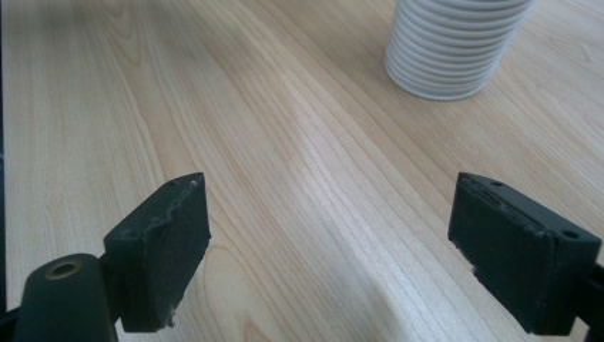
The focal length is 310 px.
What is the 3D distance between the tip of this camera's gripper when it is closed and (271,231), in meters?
0.06

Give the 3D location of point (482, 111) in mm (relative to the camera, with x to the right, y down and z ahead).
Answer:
(118, -38, 201)

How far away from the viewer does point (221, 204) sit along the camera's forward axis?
17.5 cm

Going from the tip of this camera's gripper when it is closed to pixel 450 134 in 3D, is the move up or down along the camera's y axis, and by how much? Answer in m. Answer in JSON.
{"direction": "up", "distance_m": 0.029}

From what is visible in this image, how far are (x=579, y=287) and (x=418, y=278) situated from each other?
3.64 inches

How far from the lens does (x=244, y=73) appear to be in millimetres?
232

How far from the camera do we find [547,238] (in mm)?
61

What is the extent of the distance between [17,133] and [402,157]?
259mm

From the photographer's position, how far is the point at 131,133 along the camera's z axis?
207 mm

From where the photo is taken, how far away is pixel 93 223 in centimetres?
17.3

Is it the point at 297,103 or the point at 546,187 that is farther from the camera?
the point at 297,103

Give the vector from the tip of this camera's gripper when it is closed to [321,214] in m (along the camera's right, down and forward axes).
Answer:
(0.002, 0.017, 0.056)

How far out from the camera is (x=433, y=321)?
13.9cm

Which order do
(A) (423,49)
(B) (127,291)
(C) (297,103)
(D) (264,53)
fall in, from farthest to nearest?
(D) (264,53) > (C) (297,103) > (A) (423,49) > (B) (127,291)

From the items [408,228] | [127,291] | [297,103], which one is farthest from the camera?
[297,103]

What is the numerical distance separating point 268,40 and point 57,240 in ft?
0.65

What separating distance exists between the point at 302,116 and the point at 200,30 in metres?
0.13

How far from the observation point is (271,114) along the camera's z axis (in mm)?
209

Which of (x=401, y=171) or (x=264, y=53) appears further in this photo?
(x=264, y=53)

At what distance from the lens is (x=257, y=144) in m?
0.20

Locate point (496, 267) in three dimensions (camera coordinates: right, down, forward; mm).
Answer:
(48, 24, 75)

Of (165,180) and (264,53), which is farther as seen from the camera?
(264,53)

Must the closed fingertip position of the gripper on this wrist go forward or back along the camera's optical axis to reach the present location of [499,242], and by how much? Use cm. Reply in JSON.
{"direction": "back", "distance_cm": 3.9}

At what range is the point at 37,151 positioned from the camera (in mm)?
203

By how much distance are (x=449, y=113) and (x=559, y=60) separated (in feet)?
0.34

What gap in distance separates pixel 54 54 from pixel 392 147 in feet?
0.93

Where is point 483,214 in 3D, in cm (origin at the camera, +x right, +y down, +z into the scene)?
(4.5, 1.1, 7.6)
